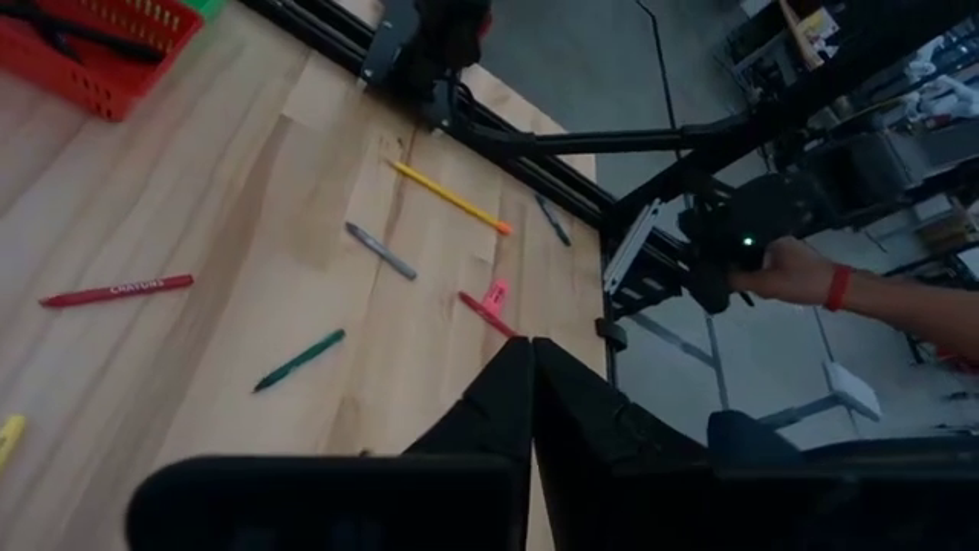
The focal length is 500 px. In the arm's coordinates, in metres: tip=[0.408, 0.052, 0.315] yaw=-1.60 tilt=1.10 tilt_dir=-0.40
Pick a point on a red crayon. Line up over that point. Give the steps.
Red crayon: pixel (175, 282)
Spot straight below the gripper: (223, 547)
Error right in the picture ~ -0.088 m
Error up in the picture ~ 0.167 m
Picture right, in the arm's axes = (cos(yaw), sin(yaw)) = (cos(-1.60), sin(-1.60)) = (-0.029, -1.000)
Picture up, in the arm's axes = (-sin(yaw), cos(yaw)) = (1.000, -0.029)
Move = error right * picture right + error up * picture up = -0.088 * (-0.029, -1.000) + 0.167 * (1.000, -0.029) = (0.170, 0.083) m
Target = tip + move = (0.408, 0.052) + (0.170, 0.083) = (0.578, 0.135) m
Distance to move = sqrt(0.170**2 + 0.083**2) = 0.189 m
Already lined up (within 0.02 m)? 0.189 >= 0.02, so no
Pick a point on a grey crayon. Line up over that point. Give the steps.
Grey crayon: pixel (372, 244)
Spot straight below the gripper: (223, 547)
Error right in the picture ~ 0.054 m
Error up in the picture ~ 0.274 m
Picture right, in the arm's axes = (cos(yaw), sin(yaw)) = (cos(-1.60), sin(-1.60)) = (-0.029, -1.000)
Picture up, in the arm's axes = (-sin(yaw), cos(yaw)) = (1.000, -0.029)
Move = error right * picture right + error up * picture up = 0.054 * (-0.029, -1.000) + 0.274 * (1.000, -0.029) = (0.272, -0.062) m
Target = tip + move = (0.408, 0.052) + (0.272, -0.062) = (0.680, -0.010) m
Distance to move = sqrt(0.272**2 + (-0.062)**2) = 0.279 m
Already lined up (within 0.02 m)? 0.279 >= 0.02, so no
